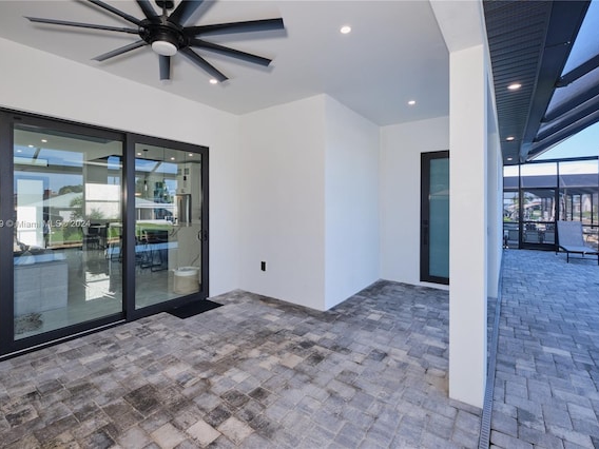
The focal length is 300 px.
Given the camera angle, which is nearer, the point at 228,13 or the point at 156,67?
the point at 228,13

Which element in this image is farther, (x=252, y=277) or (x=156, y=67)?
(x=252, y=277)

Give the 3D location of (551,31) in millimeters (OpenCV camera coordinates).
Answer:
(2087, -1607, 2542)

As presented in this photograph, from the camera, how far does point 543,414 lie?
2.17 meters

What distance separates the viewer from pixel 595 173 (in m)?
8.91

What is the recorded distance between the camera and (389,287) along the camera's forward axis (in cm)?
539

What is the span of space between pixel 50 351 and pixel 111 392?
121 centimetres

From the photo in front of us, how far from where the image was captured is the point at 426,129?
5.33 m

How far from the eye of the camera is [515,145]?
6994 mm

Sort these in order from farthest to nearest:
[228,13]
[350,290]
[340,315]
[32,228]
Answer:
[350,290] > [340,315] > [32,228] > [228,13]

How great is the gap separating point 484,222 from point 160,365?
9.82 feet

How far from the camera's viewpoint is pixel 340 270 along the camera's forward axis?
14.8ft

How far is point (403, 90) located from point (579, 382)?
3526mm

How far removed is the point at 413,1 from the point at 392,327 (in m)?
3.24

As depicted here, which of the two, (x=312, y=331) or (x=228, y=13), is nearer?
(x=228, y=13)

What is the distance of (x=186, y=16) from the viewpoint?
2.03 metres

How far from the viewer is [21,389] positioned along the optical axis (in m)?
2.37

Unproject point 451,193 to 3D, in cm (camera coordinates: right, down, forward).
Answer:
(115, -23, 229)

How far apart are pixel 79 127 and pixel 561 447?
4.97m

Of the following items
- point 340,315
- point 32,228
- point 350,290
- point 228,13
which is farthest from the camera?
point 350,290

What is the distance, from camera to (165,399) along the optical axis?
7.43 feet

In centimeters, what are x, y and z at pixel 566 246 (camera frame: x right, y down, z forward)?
(732, 59, 839)

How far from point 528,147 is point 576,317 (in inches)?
193
